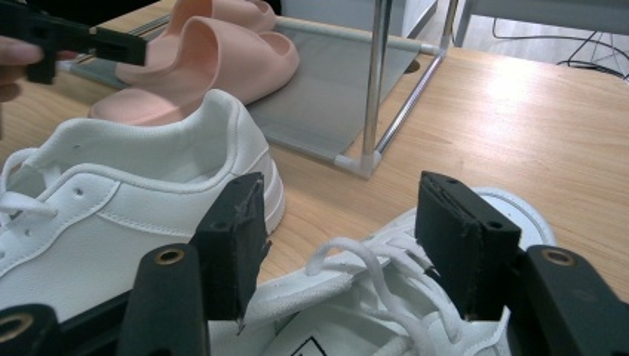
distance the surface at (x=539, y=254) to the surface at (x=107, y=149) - 22.4 centimetres
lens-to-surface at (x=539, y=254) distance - 6.9 centimetres
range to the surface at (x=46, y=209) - 15.4 centimetres
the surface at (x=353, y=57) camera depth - 44.0 centimetres
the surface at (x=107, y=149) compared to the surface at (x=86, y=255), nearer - the surface at (x=86, y=255)
